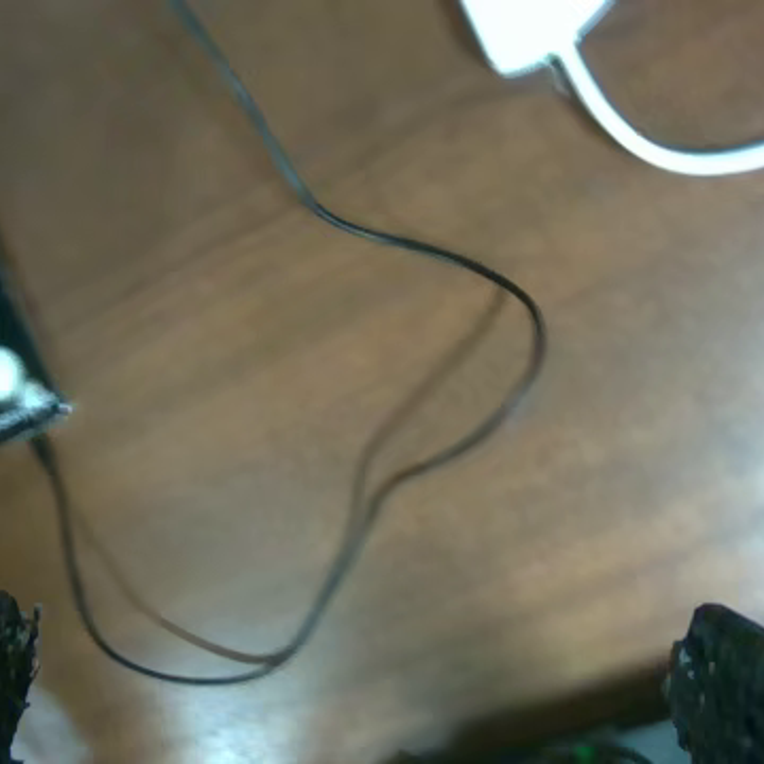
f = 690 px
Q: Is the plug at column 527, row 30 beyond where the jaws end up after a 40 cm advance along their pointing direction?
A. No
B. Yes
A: A. No
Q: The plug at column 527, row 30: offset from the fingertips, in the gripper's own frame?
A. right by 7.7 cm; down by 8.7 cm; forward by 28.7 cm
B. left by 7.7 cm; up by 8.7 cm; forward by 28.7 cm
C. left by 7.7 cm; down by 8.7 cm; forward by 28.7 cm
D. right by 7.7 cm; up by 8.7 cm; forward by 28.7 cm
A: D. right by 7.7 cm; up by 8.7 cm; forward by 28.7 cm
